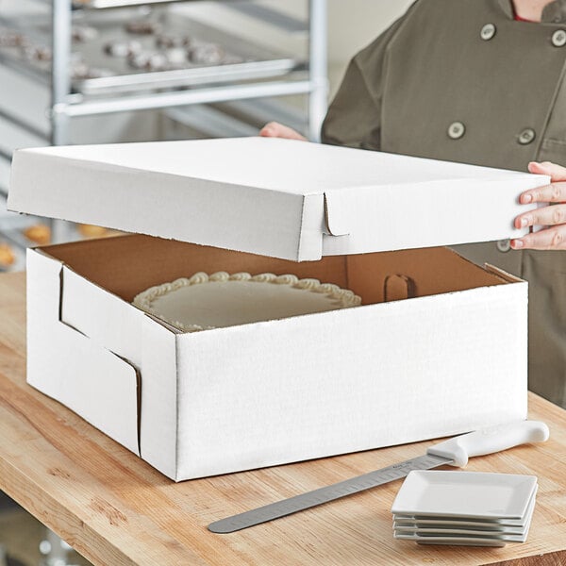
> Looking at this picture, how long is the white cake?
28 cm
> Exceeds 10 cm in width: the white bakery box? Reply YES or NO.
YES
> Need the white square plate @ [465, 494]'s length.
14 cm
> Estimate depth: the white square plate @ [465, 494].
169 cm
